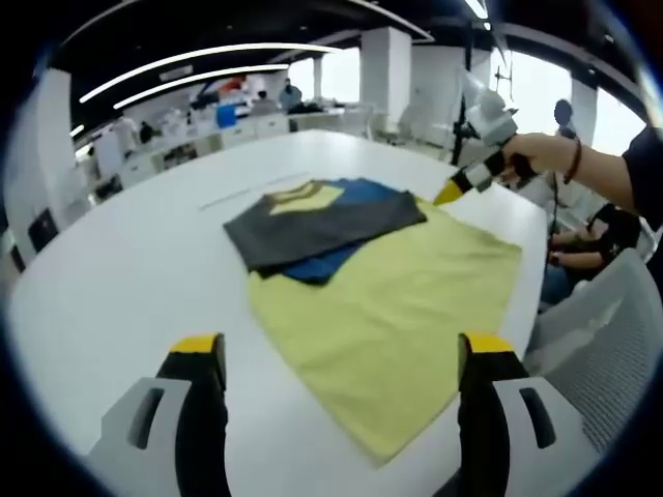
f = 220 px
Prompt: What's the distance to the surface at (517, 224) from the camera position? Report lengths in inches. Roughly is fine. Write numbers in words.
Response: Fourteen inches.

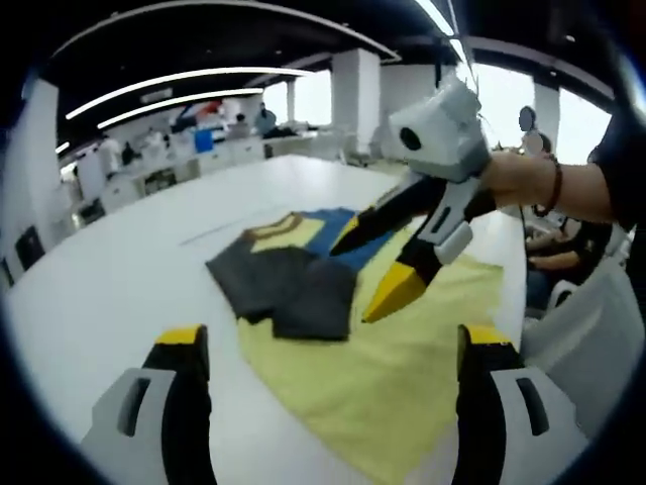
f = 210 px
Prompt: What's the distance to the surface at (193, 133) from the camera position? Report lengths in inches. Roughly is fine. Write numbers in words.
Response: Seventy inches.

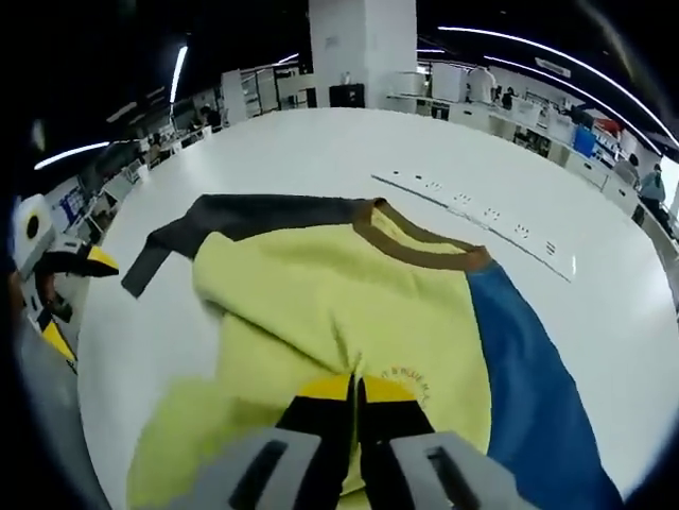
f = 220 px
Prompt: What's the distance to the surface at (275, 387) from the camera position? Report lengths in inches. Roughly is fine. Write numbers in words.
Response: Four inches.

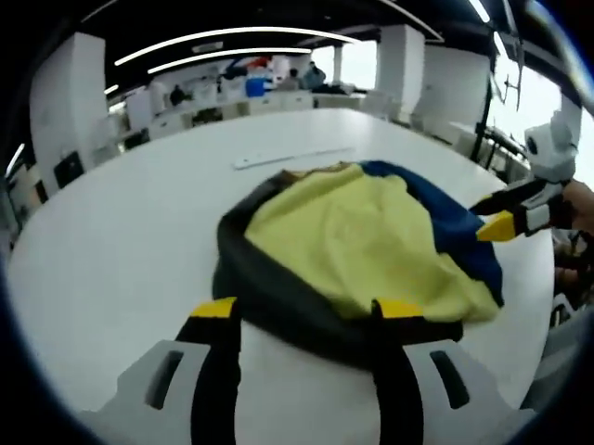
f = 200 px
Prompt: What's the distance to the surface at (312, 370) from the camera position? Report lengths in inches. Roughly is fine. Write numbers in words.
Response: Four inches.

